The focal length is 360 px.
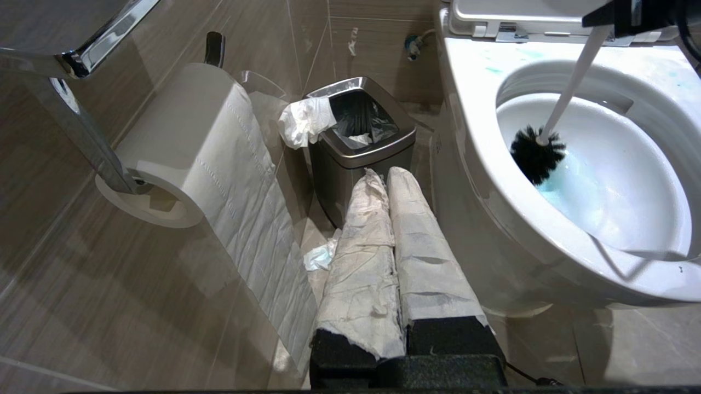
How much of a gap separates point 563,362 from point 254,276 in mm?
688

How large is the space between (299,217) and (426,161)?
1.436 ft

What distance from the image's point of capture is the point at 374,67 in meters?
1.121

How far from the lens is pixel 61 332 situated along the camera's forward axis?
0.239 m

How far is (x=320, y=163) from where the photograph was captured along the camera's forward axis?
749 mm

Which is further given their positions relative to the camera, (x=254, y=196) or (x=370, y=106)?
(x=370, y=106)

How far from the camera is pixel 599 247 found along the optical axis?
38.4cm

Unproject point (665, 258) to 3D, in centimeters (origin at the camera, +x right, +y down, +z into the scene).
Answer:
(40.2, 7.5, 44.3)

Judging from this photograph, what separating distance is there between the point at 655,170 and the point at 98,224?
28.75 inches

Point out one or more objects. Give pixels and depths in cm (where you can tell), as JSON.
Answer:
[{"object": "cleaner", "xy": [572, 194], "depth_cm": 63.6}, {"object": "toilet brush", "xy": [539, 155]}, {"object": "toilet paper roll", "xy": [203, 142], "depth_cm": 22.7}]

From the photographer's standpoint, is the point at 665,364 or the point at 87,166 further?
the point at 665,364

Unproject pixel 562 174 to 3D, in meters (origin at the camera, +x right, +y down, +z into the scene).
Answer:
(0.409, -0.047, 0.674)

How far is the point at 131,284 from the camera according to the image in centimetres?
30.2

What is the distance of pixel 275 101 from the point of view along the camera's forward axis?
2.055 feet

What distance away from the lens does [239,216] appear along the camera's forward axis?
279 millimetres

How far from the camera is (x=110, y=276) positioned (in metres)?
0.279

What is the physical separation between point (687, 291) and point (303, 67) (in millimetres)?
733
